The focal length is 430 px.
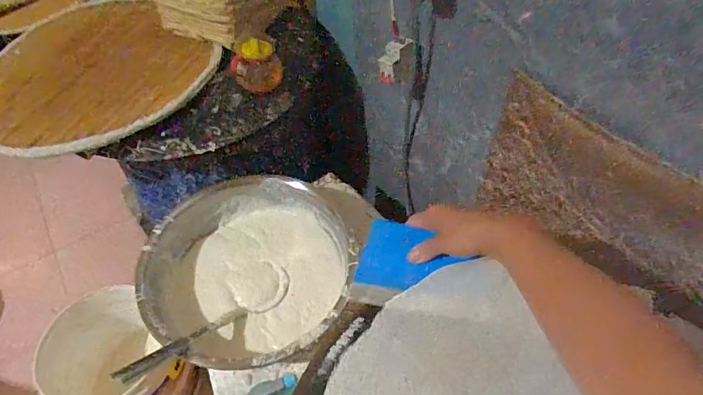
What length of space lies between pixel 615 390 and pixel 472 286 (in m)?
0.38

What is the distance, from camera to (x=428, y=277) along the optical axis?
0.53 m

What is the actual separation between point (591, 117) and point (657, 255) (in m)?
0.22

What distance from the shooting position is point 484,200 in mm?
896

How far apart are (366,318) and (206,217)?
494 mm

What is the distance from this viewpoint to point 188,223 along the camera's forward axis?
85.9 centimetres

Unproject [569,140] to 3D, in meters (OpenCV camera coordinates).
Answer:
(0.312, -0.082, 0.612)

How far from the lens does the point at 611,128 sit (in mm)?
557

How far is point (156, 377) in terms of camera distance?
105.8cm

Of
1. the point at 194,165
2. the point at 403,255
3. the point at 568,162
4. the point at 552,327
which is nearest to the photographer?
the point at 403,255

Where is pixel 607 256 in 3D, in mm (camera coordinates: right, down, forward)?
(400, 92, 669)

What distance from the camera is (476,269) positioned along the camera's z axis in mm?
525

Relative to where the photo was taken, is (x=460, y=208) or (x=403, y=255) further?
(x=460, y=208)

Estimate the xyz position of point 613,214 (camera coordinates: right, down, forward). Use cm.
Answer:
(38.3, 2.5, 62.3)

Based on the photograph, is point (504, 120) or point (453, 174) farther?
point (453, 174)

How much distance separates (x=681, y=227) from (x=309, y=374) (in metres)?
0.51

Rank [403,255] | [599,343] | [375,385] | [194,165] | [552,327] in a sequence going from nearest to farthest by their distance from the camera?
[375,385], [403,255], [599,343], [552,327], [194,165]

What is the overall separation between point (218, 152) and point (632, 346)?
81.9cm

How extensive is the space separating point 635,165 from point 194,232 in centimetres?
76.5

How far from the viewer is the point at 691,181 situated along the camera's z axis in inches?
19.99

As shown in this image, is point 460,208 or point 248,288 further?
point 460,208

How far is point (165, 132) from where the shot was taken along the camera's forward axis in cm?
82.9

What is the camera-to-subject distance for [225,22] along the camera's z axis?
898 millimetres
